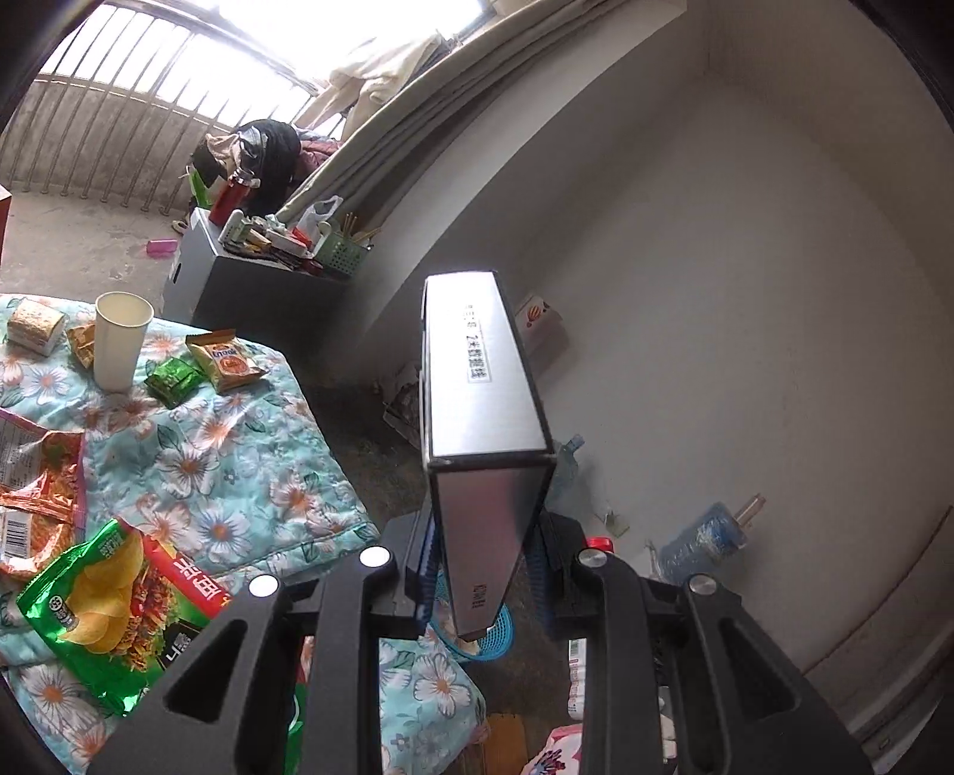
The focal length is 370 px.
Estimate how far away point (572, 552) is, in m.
0.084
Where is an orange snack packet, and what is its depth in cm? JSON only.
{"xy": [226, 359], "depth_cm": 39.3}
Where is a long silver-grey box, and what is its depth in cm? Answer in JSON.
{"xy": [480, 406], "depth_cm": 7.4}
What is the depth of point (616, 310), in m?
1.465
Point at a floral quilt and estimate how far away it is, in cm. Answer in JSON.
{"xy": [226, 453], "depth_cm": 31.3}
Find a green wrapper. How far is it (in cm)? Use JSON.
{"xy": [173, 379], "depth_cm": 30.5}
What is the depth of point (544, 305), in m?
1.444
